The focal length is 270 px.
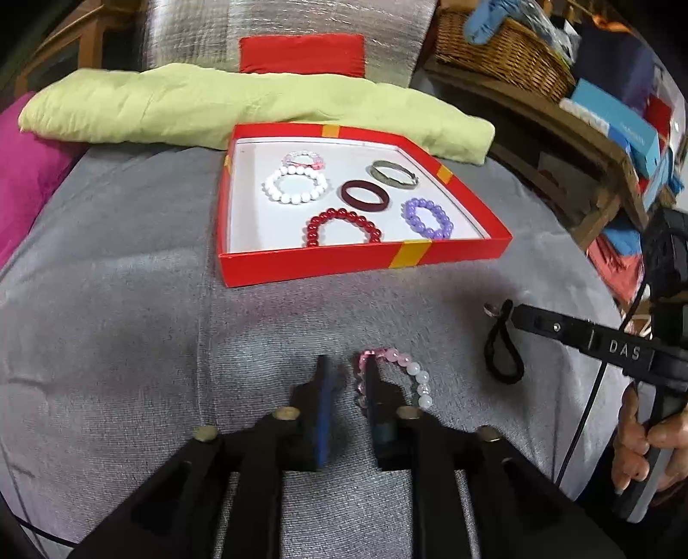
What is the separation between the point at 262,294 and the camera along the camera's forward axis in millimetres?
168

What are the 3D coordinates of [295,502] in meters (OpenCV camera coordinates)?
(-0.023, 0.100, 0.096)

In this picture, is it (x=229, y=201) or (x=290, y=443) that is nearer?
(x=290, y=443)

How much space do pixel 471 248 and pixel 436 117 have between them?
338 mm

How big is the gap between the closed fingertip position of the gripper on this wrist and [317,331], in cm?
3.4

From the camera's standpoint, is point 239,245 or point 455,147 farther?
point 455,147

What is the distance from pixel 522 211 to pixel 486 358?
36.8cm

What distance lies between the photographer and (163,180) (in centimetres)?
23.5

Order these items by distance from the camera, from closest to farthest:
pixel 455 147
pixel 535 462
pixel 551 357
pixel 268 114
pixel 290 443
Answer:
1. pixel 290 443
2. pixel 535 462
3. pixel 551 357
4. pixel 268 114
5. pixel 455 147

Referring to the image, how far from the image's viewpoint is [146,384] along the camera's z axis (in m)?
0.113

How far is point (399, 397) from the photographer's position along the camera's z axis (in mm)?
92

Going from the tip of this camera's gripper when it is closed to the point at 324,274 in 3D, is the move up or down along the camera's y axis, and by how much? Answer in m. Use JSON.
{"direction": "up", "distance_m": 0.049}

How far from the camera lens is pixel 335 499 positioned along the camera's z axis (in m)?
0.101

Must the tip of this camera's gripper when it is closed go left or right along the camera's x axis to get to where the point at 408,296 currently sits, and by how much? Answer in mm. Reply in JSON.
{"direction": "right", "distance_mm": 47}

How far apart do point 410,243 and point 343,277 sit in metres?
0.054

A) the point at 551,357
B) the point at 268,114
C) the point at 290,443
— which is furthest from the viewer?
the point at 268,114

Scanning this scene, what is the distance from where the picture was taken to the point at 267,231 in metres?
0.203

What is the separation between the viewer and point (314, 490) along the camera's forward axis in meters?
0.102

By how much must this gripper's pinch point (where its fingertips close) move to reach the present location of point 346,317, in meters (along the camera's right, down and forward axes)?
(0.002, -0.020, 0.038)

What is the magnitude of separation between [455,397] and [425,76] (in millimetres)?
1163

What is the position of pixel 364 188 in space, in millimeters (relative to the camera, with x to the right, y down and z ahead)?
(23, -114, 265)

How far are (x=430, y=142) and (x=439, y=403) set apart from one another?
0.436m

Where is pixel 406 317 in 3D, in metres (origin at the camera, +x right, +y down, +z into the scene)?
(0.043, 0.015, 0.177)

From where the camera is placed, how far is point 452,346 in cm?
16.7

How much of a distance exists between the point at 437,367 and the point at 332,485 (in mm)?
94

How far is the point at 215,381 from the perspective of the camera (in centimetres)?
12.6

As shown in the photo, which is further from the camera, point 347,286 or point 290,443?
point 347,286
